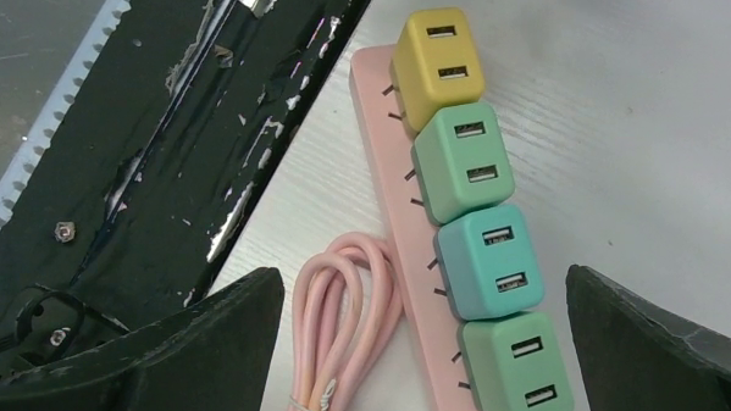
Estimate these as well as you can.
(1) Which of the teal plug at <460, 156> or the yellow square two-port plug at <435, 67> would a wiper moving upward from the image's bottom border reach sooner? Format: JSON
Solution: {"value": "the teal plug"}
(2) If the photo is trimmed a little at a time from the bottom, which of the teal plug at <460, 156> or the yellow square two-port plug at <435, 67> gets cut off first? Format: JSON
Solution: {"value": "the teal plug"}
